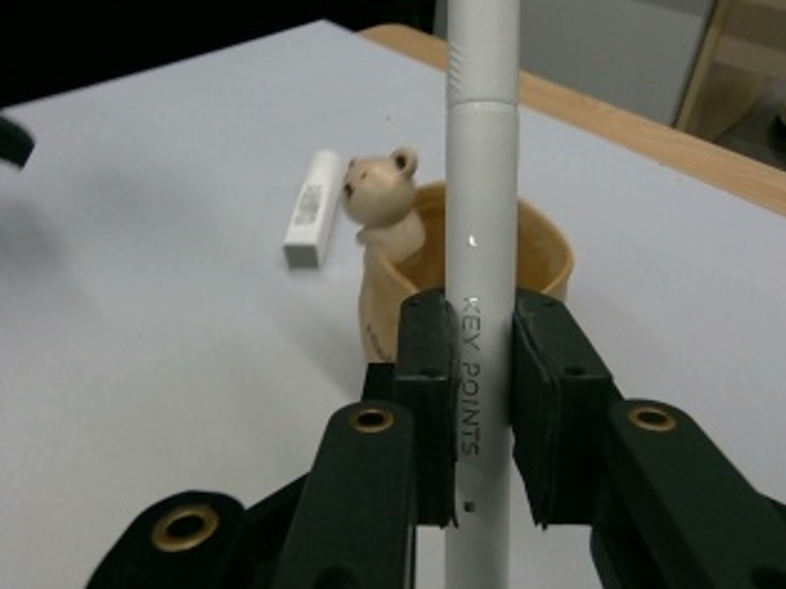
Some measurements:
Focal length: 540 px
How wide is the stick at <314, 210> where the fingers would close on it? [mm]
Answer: Somewhere near 22 millimetres.
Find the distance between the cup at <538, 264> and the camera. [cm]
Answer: Roughly 21 centimetres.
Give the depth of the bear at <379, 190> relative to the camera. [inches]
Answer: It's about 7 inches away.
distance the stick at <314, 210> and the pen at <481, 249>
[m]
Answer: I'd say 0.23 metres.
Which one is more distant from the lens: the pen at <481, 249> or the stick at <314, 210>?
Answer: The stick.
